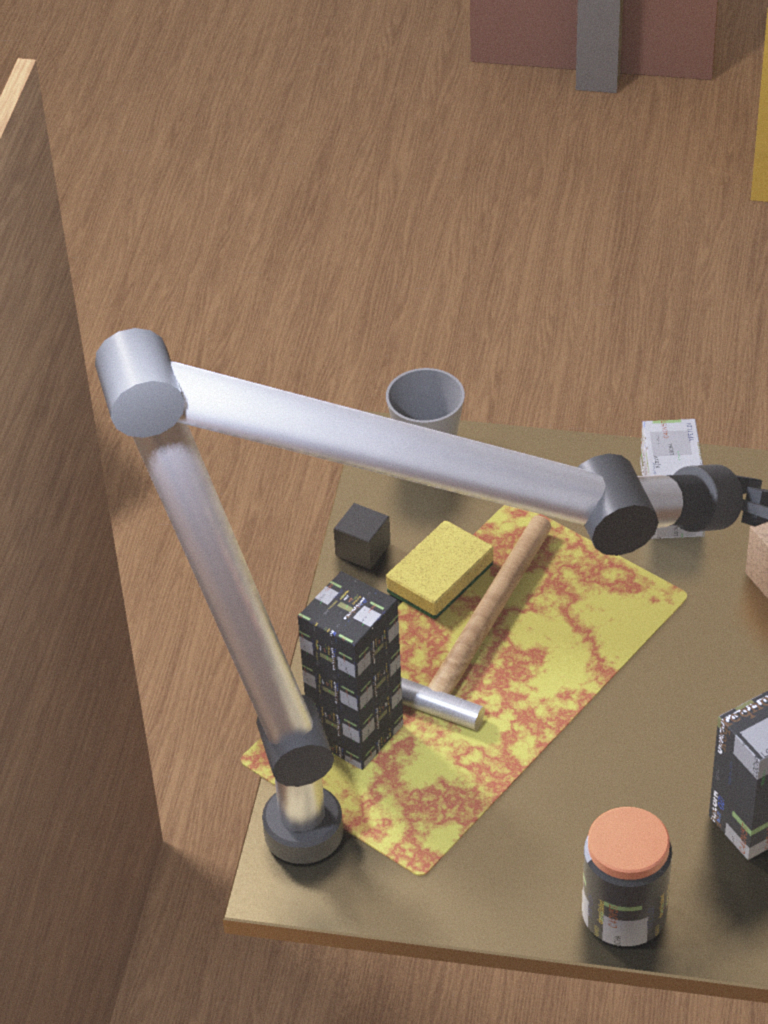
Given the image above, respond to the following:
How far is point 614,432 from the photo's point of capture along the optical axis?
4.316m

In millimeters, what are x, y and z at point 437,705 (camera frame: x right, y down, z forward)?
(56, 204, 2662)

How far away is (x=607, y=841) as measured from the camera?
7.904ft

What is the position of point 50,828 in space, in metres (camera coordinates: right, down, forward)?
(-0.412, 0.391, 3.116)

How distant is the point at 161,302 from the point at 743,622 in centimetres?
205.9

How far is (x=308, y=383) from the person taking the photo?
174.33 inches

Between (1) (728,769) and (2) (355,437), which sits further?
(1) (728,769)

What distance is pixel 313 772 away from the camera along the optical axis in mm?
2459

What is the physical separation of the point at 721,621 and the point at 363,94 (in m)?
2.468

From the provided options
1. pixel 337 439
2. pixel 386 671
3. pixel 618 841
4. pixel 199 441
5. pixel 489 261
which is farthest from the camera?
pixel 489 261

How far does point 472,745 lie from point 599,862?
29.1 cm

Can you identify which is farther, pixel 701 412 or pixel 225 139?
pixel 225 139

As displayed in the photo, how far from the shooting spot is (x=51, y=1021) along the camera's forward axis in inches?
126.60

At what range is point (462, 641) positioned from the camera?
2718 mm

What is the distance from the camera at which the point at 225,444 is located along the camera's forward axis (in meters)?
4.329

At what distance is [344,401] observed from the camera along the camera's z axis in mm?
4393

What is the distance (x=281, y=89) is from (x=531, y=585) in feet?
7.977
